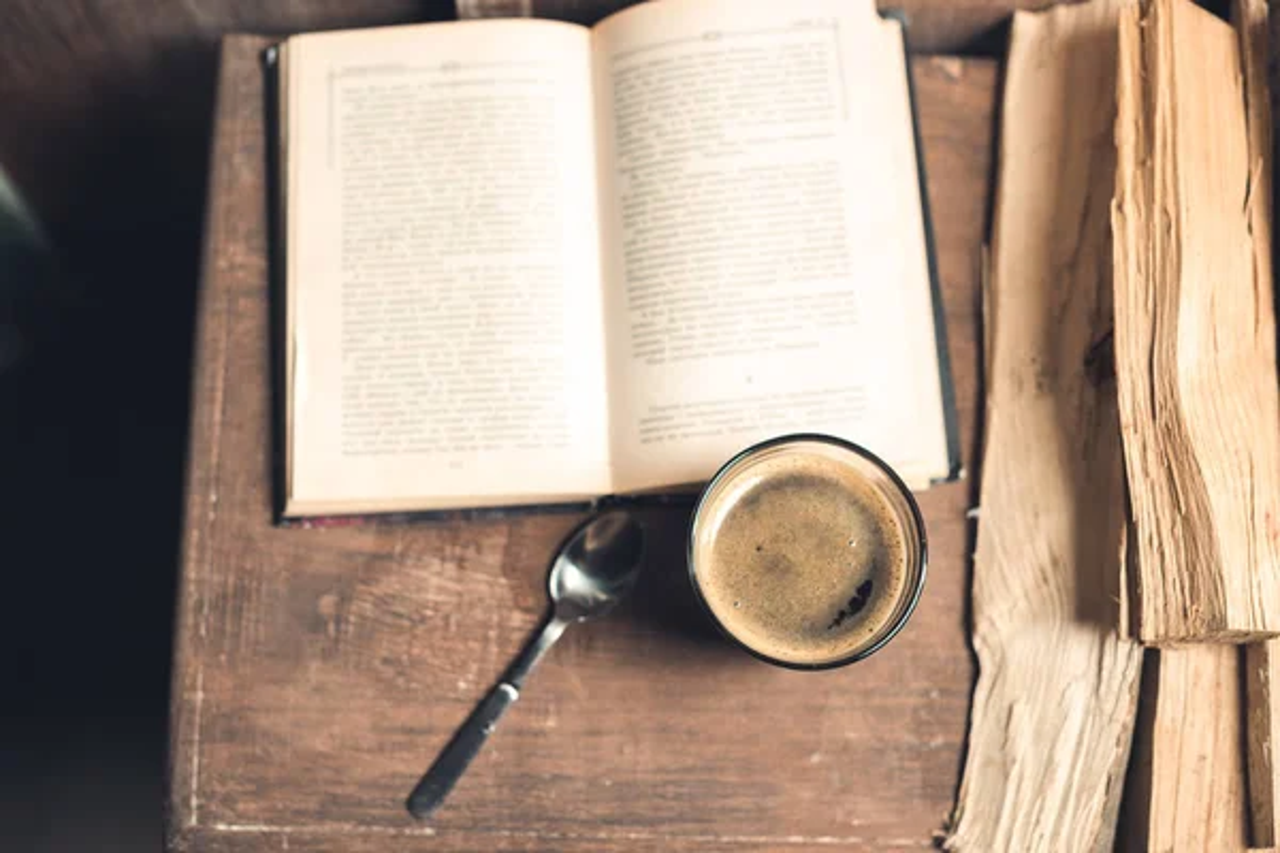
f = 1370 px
[request] Depth estimate for the spoon handle at 481,723, please. No need to be exact.
[reply] 0.51 m.
[request] camera to pixel 773,468 distance pls
No need to be exact.
[reply] 0.50 m.
[request] What depth would a depth sensor at the camera report for the glass of coffee at 807,551? No need to be exact.
[reply] 0.49 m.
